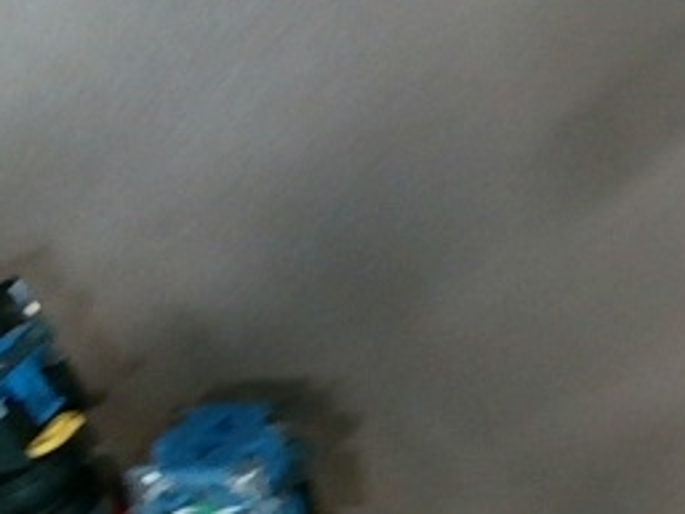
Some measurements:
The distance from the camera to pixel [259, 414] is 26.2 cm.
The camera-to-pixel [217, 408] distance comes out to 26.7 cm.
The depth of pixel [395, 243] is 23.7 cm.
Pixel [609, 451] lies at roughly 24.9 cm from the camera.
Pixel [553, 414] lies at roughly 24.8 cm from the camera.
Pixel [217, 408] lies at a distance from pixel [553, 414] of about 8.4 cm.
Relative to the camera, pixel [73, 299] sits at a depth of 26.7 cm.
